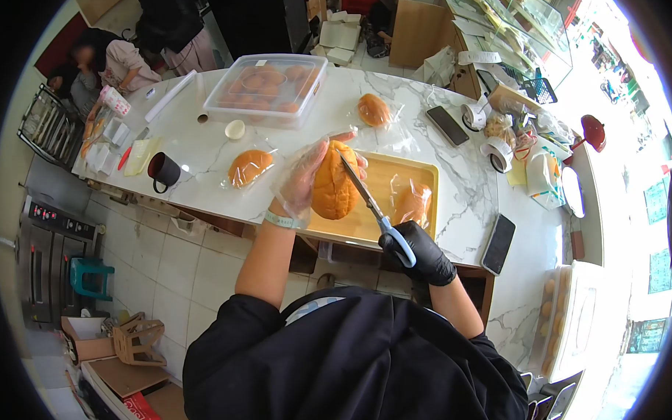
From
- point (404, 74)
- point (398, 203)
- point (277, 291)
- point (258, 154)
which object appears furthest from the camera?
point (404, 74)

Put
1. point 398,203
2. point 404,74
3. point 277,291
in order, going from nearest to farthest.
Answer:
point 277,291, point 398,203, point 404,74

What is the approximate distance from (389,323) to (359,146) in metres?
0.46

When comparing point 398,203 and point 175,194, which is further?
point 175,194

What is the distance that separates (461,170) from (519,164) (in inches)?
10.31

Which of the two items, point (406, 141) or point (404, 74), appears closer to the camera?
point (406, 141)

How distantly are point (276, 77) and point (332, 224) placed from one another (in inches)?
20.86

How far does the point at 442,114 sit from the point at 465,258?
1.451ft

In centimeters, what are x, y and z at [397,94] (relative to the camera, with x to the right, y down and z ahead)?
(19.8, -38.0, 65.4)

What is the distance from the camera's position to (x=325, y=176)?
0.997 feet

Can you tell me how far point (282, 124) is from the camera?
1.999 ft

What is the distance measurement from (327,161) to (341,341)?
219mm

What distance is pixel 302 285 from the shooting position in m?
1.28

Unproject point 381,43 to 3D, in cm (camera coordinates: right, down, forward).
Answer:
(42.9, -159.3, 169.9)

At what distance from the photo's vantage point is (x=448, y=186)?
0.56 m

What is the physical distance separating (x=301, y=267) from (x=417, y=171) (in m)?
0.67

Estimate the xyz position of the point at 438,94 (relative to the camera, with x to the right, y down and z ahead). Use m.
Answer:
(0.349, -0.398, 0.650)

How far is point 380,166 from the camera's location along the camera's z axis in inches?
22.79

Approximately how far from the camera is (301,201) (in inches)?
12.97

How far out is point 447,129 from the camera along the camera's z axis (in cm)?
60.4

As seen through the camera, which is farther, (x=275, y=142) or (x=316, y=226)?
(x=275, y=142)

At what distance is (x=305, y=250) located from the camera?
1150 mm

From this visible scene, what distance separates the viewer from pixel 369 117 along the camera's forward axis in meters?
0.59
